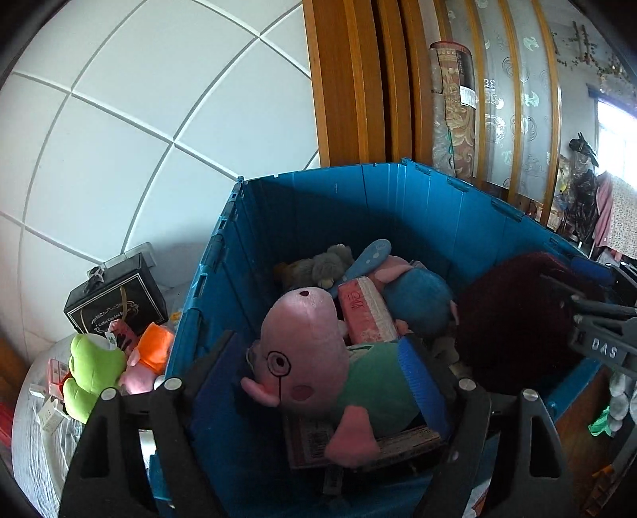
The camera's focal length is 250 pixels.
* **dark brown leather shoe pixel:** Not in frame
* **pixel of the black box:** (116,303)
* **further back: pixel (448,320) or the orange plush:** The orange plush
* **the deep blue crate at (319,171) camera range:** 50.6 centimetres
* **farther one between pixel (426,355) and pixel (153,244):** Pixel (153,244)
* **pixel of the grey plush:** (331,263)
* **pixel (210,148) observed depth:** 57.9 centimetres
